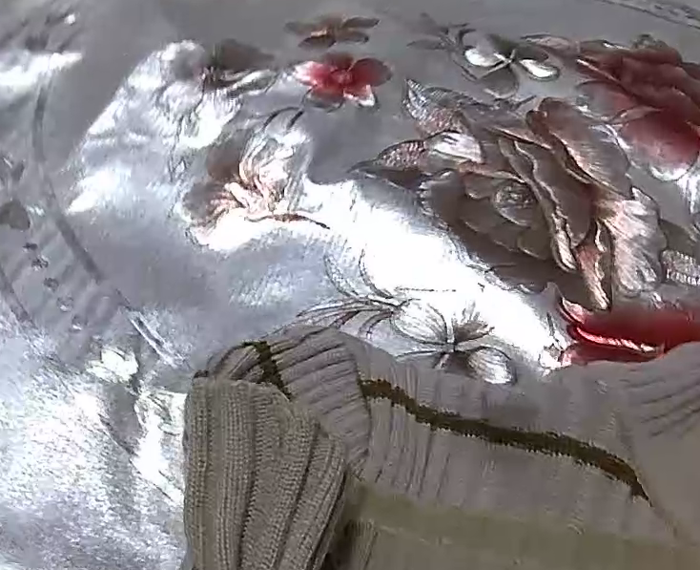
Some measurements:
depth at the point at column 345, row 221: 24.9 cm
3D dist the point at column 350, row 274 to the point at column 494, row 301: 4.8 cm
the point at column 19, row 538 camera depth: 17.6 cm
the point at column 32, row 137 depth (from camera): 26.7 cm
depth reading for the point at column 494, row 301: 23.2 cm
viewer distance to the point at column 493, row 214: 25.5 cm
